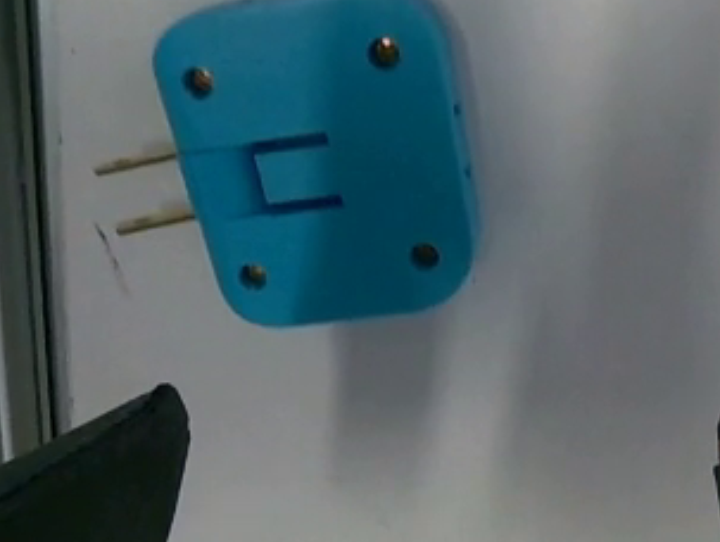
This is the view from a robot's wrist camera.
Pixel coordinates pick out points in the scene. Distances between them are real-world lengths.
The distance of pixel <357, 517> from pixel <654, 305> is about 93 mm.
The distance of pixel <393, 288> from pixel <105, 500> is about 81 mm.
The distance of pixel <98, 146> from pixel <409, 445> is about 97 mm.
